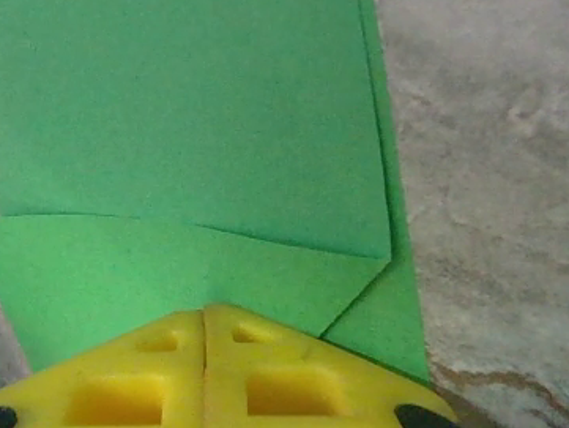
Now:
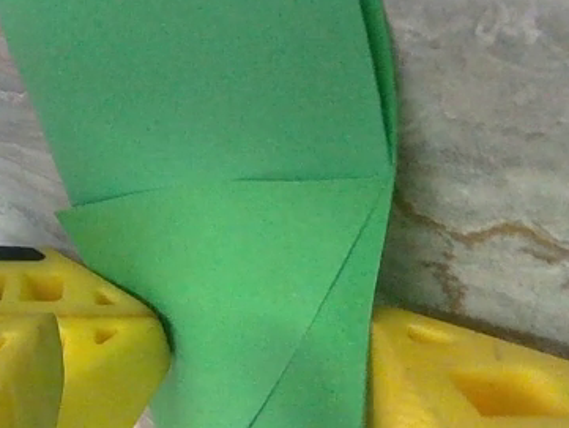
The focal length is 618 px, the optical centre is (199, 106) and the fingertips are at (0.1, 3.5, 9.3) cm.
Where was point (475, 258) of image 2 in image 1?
[464, 403]
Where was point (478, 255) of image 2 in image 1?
[469, 400]
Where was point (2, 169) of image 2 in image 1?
out of view
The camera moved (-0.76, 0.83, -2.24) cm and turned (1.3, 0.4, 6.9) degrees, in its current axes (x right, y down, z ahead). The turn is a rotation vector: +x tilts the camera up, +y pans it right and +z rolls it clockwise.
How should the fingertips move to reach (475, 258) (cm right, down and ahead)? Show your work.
Match in image 1: (464, 403)
Lens distortion: small
Without the rotation = (464, 403) rotated by (-1.3, -0.4, -6.9) degrees = (497, 385)
Disparity in y = 385 - 258 = 127 px
Pixels from centre = 385 - 106 = 279 px
Depth = (focal length × move down - pixels from centre × move ahead) / disparity = (618 × 0.83 - 279 × (-2.24)) / 127 = (512.94 - (-624.96)) / 127 = 1137.9 / 127 = 9.0 cm
Right of the camera = (x - centre x) × depth / focal length = (475 - 199) × 9.0 / 618 = 4.0 cm
Down from the camera = (y - centre y) × depth / focal length = (258 - 106) × 9.0 / 618 = 2.2 cm
From the fingertips = (right, down, depth) - fingertips = (4.0, 2.2, 9.0) - (0.1, 3.5, 9.3) = (3.9, -1.3, -0.3) cm
Would closing now pinch that exact spot? maybe
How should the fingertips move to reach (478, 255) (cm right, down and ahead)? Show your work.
Match in image 1: (469, 400)
Lens distortion: small
Without the rotation = (469, 400) rotated by (-1.3, -0.4, -6.9) degrees = (501, 382)
Disparity in y = 382 - 255 = 127 px
Pixels from centre = 382 - 106 = 276 px
Depth = (focal length × move down - pixels from centre × move ahead) / disparity = (618 × 0.83 - 276 × (-2.24)) / 127 = (512.94 - (-618.24)) / 127 = 1131.18 / 127 = 8.9 cm
Right of the camera = (x - centre x) × depth / focal length = (478 - 199) × 8.9 / 618 = 4.0 cm
Down from the camera = (y - centre y) × depth / focal length = (255 - 106) × 8.9 / 618 = 2.1 cm
From the fingertips = (right, down, depth) - fingertips = (4.0, 2.1, 8.9) - (0.1, 3.5, 9.3) = (3.9, -1.4, -0.4) cm
Would closing now pinch that exact spot? maybe
